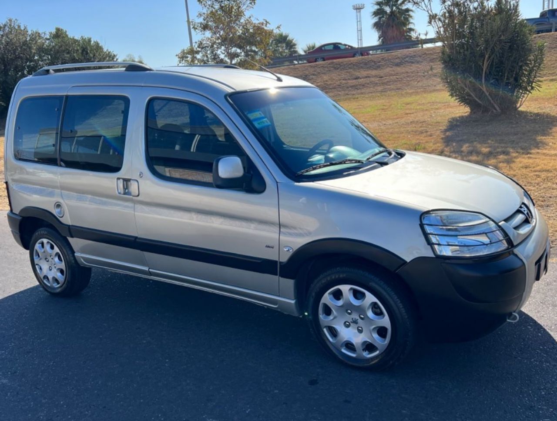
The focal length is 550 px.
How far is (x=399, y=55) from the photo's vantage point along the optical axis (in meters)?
29.7

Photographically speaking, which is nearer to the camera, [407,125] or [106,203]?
[106,203]

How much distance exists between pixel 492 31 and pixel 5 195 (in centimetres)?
1063

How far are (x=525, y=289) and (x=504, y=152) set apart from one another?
278 inches

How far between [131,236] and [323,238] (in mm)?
1715

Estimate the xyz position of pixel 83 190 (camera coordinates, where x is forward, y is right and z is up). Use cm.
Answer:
(456, -161, 17)

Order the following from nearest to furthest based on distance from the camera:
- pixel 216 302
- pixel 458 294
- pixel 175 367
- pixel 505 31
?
1. pixel 458 294
2. pixel 175 367
3. pixel 216 302
4. pixel 505 31

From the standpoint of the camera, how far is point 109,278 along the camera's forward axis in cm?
564

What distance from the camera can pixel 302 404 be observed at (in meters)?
3.28

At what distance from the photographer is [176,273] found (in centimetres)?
427

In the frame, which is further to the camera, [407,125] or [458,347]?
[407,125]

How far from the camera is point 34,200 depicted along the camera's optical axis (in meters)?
4.98

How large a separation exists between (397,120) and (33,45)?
23759 mm

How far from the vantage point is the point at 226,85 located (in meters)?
4.07

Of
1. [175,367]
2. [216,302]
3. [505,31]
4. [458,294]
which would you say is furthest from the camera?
[505,31]

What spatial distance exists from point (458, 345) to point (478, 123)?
32.9 feet

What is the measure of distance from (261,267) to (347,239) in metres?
0.71

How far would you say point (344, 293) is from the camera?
3.49 m

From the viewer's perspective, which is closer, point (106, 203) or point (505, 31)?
point (106, 203)

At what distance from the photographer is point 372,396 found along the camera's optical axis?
329 centimetres

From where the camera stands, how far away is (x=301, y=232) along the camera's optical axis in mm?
3545

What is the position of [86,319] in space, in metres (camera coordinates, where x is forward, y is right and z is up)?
(4.65, -1.61, -0.92)

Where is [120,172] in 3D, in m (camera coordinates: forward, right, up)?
(4.30, -1.23, 0.30)
